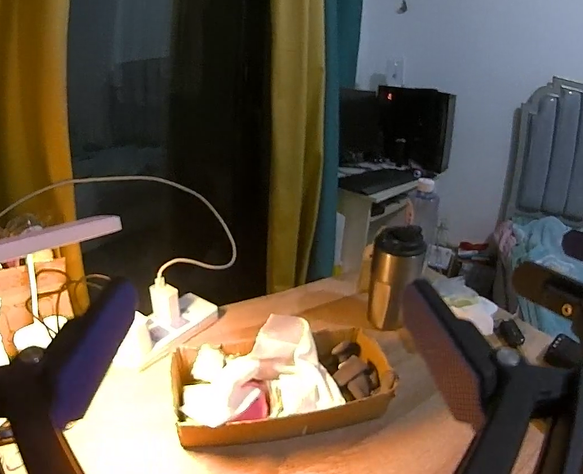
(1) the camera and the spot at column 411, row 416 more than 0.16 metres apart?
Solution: Yes
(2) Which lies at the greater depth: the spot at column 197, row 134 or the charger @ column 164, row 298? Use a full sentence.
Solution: Of the pair the spot at column 197, row 134 and the charger @ column 164, row 298, the one farther out is the spot at column 197, row 134.
